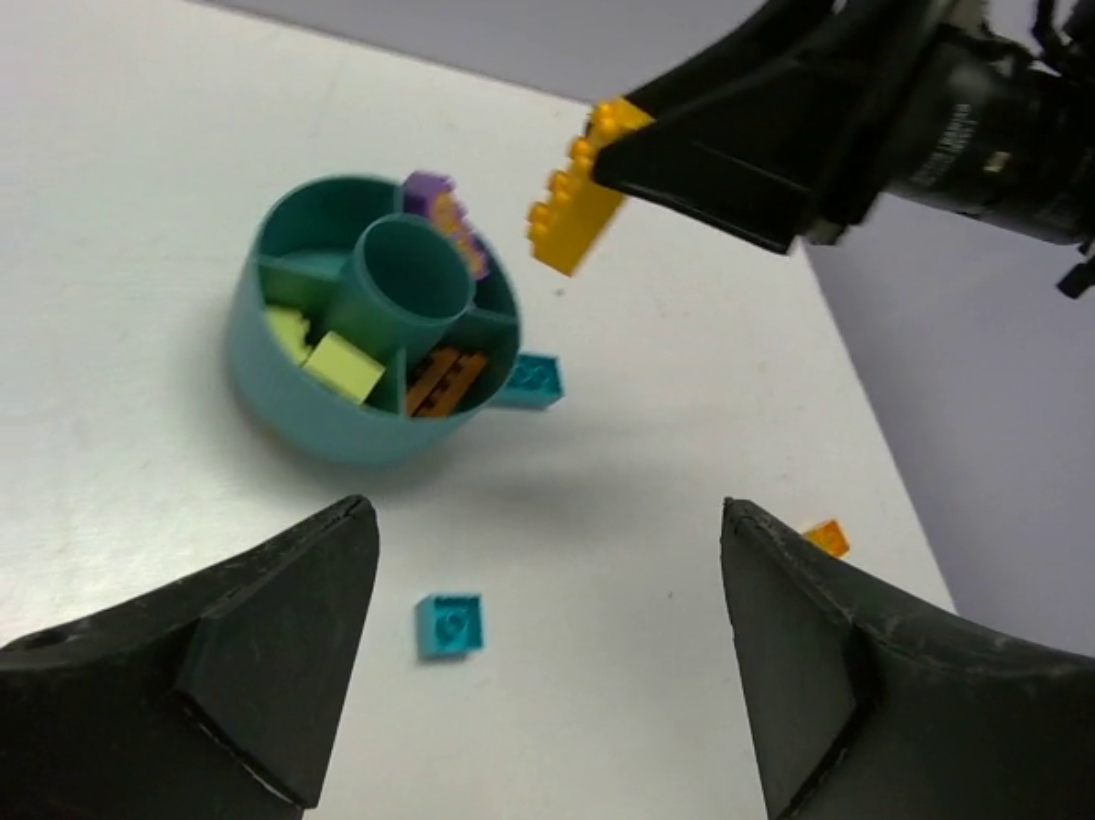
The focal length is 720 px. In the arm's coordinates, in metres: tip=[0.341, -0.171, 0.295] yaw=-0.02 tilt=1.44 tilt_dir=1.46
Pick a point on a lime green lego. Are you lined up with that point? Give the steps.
Lime green lego: pixel (336, 361)
Spot straight below the gripper: (238, 702)
Offset right in the picture ≈ -0.010 m, after correcting for the viewing angle (in raw pixels, the point is right of the landing spot)
Offset up in the picture ≈ 0.139 m
Picture right, in the arm's axes = (cos(yaw), sin(yaw)) = (cos(-0.02), sin(-0.02)) = (1.000, -0.020)
Picture up, in the arm's axes = (-sin(yaw), cos(yaw)) = (0.020, 1.000)
Move = offset right * picture right + offset up * picture up = -0.010 * (1.000, -0.020) + 0.139 * (0.020, 1.000) = (-0.007, 0.139) m
New position = tip + move = (0.341, -0.171) + (-0.007, 0.139) = (0.334, -0.032) m
Length of the move = sqrt((-0.007)^2 + 0.139^2) = 0.139 m
Lined up (within 0.02 m)? 0.139 >= 0.02, so no
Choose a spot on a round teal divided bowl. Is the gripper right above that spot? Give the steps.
Round teal divided bowl: pixel (336, 226)
Spot straight below the gripper: (238, 702)
Offset right in the picture ≈ -0.017 m, after correcting for the viewing angle (in raw pixels, the point is right of the landing spot)
Offset up in the picture ≈ 0.258 m
Picture right, in the arm's axes = (cos(yaw), sin(yaw)) = (cos(-0.02), sin(-0.02)) = (1.000, -0.020)
Picture up, in the arm's axes = (-sin(yaw), cos(yaw)) = (0.020, 1.000)
Move = offset right * picture right + offset up * picture up = -0.017 * (1.000, -0.020) + 0.258 * (0.020, 1.000) = (-0.012, 0.258) m
New position = tip + move = (0.341, -0.171) + (-0.012, 0.258) = (0.329, 0.087) m
Length of the move = sqrt((-0.012)^2 + 0.258^2) = 0.258 m
Lined up (within 0.02 m)? 0.258 >= 0.02, so no
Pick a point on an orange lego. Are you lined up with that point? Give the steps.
Orange lego: pixel (572, 216)
Spot straight below the gripper: (238, 702)
Offset right in the picture ≈ 0.041 m
Offset up in the picture ≈ 0.157 m
Picture right, in the arm's axes = (cos(yaw), sin(yaw)) = (cos(-0.02), sin(-0.02)) = (1.000, -0.020)
Picture up, in the arm's axes = (-sin(yaw), cos(yaw)) = (0.020, 1.000)
Move = offset right * picture right + offset up * picture up = 0.041 * (1.000, -0.020) + 0.157 * (0.020, 1.000) = (0.044, 0.156) m
New position = tip + move = (0.341, -0.171) + (0.044, 0.156) = (0.385, -0.015) m
Length of the move = sqrt(0.044^2 + 0.156^2) = 0.162 m
Lined up (within 0.02 m)? 0.162 >= 0.02, so no
